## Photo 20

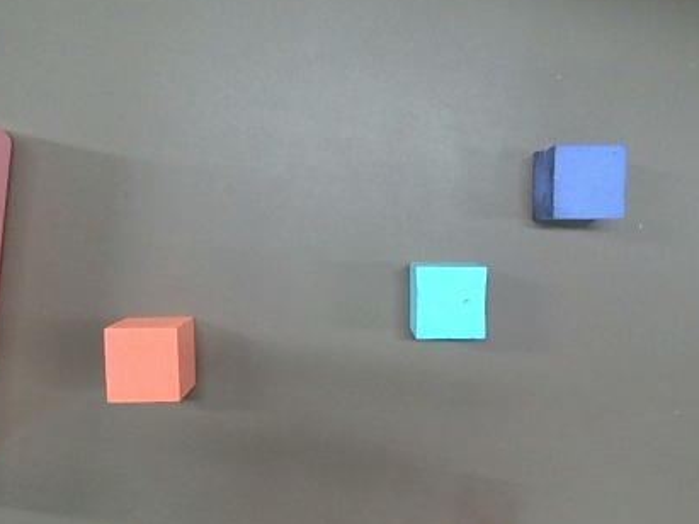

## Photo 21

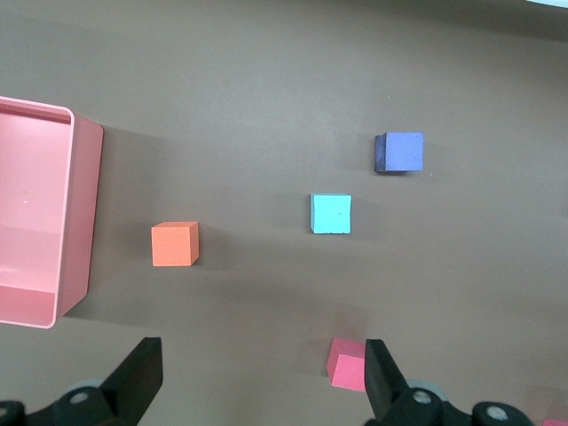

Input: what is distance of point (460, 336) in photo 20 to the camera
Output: ~53.7 centimetres.
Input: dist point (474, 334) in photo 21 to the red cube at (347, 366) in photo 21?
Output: ~25.8 centimetres.
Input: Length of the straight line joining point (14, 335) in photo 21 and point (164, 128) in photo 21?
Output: ~46.0 centimetres.
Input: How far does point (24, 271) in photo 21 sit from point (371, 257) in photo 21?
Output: ~60.5 centimetres.
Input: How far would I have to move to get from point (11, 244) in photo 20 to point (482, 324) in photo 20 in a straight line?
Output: ~41.8 centimetres.
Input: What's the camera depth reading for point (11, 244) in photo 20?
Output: ~59.0 centimetres.
